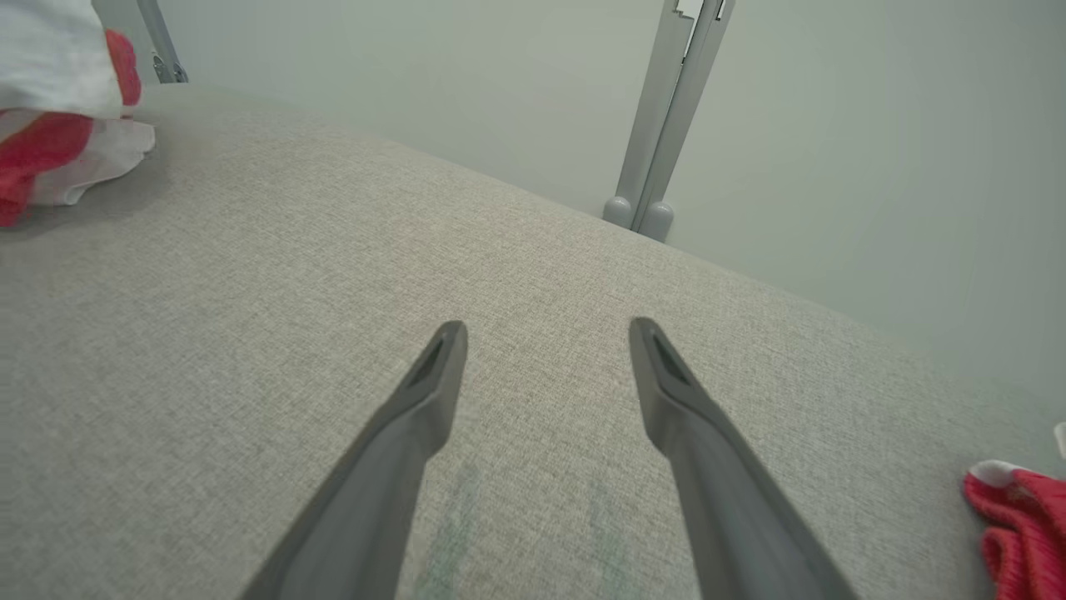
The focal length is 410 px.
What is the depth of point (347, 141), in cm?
35.0
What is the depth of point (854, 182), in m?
0.465
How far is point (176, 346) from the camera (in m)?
0.171
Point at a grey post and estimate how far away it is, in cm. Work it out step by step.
Pixel: (667, 125)
Edge pixels: (638, 103), (692, 119)
Apparent span = sqrt((692 - 638)^2 + (119 - 103)^2) = 56 px
True span: about 7.0 cm
Depth = focal length * true span / apparent span = 410 * 7.0 / 56 = 51.2 cm
